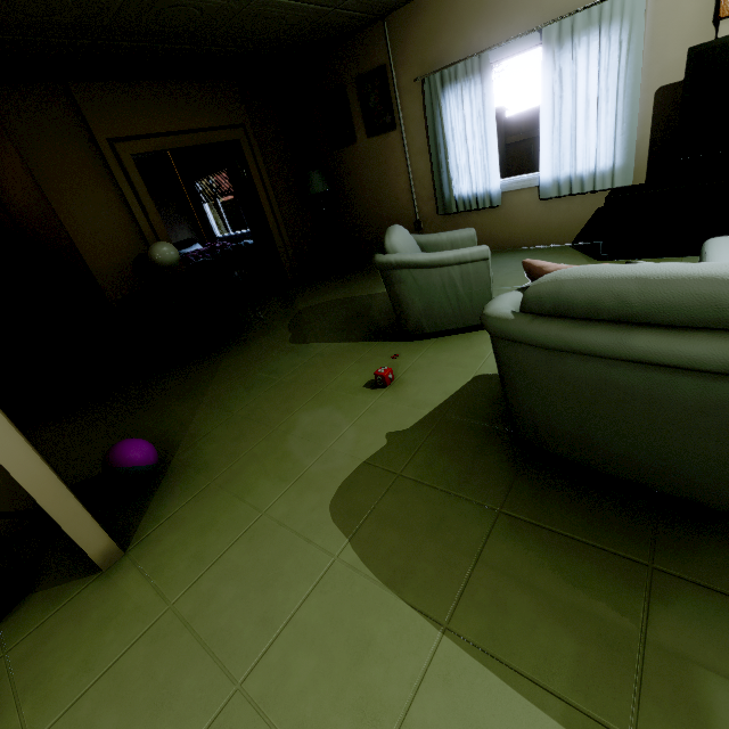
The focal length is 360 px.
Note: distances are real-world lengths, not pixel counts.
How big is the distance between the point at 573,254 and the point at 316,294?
3.18 meters

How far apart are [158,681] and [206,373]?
268 cm

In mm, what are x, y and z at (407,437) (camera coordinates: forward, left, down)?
(2049, -240, 413)

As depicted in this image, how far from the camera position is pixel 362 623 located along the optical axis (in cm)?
127

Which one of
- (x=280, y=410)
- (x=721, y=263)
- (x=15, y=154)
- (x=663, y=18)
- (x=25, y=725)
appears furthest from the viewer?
(x=15, y=154)

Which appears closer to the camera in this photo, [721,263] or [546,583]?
[721,263]

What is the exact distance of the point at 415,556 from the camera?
1435 mm

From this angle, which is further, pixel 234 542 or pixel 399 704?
pixel 234 542

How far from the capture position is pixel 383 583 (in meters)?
1.37

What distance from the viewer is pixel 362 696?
109 cm

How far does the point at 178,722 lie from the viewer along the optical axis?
1150 millimetres

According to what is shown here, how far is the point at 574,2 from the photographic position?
10.9 feet

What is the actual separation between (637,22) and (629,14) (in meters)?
0.10

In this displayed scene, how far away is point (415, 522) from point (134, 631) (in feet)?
3.93

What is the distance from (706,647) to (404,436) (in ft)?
4.36

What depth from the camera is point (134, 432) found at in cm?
290

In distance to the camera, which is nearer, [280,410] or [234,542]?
[234,542]

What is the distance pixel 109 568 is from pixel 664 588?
2.27m

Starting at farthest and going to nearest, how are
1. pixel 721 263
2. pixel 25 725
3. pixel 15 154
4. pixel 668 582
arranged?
pixel 15 154 → pixel 25 725 → pixel 668 582 → pixel 721 263

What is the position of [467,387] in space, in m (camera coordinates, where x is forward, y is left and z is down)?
(2.32, -0.66, 0.15)

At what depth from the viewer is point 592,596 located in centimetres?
117

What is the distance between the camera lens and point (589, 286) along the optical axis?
46.4 inches

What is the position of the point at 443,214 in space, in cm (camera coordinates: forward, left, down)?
(505, -110, -207)
